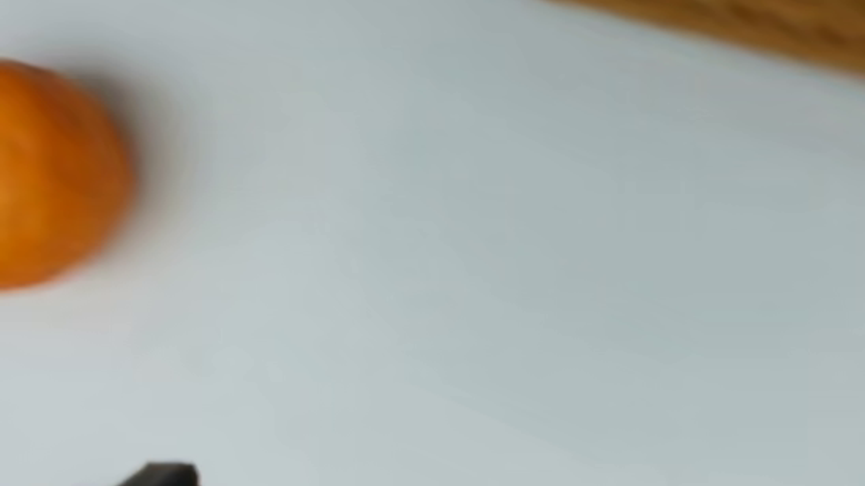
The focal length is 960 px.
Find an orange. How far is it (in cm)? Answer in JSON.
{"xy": [68, 183], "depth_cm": 28.1}
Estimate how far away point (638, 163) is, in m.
0.312
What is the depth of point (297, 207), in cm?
31.5
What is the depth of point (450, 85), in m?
0.313
